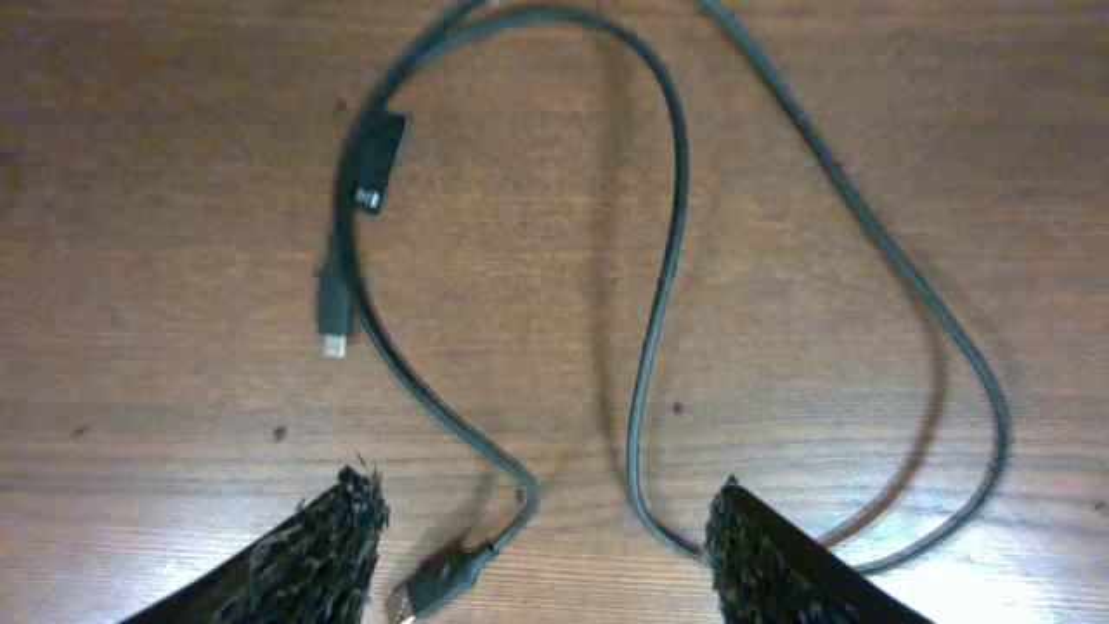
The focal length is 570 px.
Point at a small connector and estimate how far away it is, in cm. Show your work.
Position in the image: (333, 304)
Edge pixels: (334, 243), (334, 357)
Size in the image = 357 - 243 = 114 px
Real size: about 4.0 cm
Distance = focal length * real size / size in the image = 570 * 4.0 / 114 = 20.0 cm
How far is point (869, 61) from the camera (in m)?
0.179
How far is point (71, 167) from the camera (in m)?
0.196
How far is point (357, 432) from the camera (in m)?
0.198
